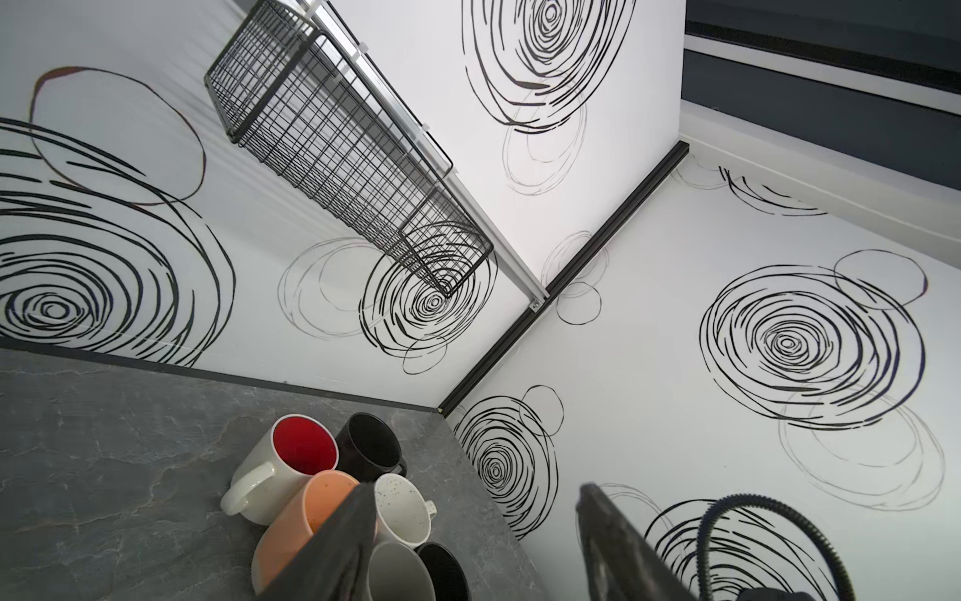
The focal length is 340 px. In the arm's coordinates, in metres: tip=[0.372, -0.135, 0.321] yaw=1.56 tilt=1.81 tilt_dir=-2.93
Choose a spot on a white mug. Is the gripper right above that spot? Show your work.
White mug: pixel (295, 452)
Spot straight below the gripper: below the picture
Gap right in the picture: about -0.057 m
Gap up in the picture: about 0.299 m
Picture right, in the arm's axes = (cos(yaw), sin(yaw)) = (cos(1.56), sin(1.56)) = (0.011, 1.000)
Picture up, in the arm's axes = (-sin(yaw), cos(yaw)) = (-1.000, 0.011)
Move = gap right * picture right + gap up * picture up = -0.057 * (0.011, 1.000) + 0.299 * (-1.000, 0.011) = (-0.300, -0.054) m
Goal = tip + move = (0.372, -0.135) + (-0.300, -0.054) = (0.072, -0.189) m
Length of the move = sqrt((-0.300)^2 + (-0.054)^2) = 0.305 m
Lined up (within 0.02 m)? 0.305 >= 0.02, so no
